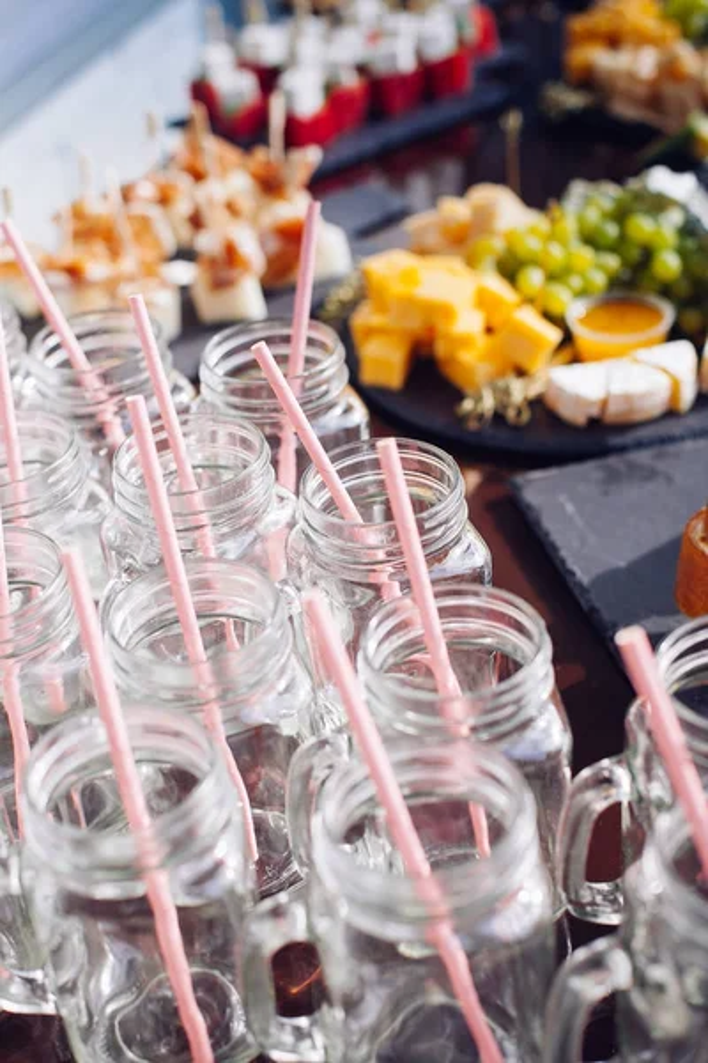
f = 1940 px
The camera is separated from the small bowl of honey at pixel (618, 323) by 109.9 centimeters.
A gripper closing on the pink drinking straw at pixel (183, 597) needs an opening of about 0.6 centimeters.
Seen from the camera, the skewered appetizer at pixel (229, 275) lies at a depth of 116.9 centimeters.
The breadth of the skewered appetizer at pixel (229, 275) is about 3.9 centimeters.
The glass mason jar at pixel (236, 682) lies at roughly 71.6 centimeters from the camera.
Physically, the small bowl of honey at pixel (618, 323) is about 6.0 centimeters in length.
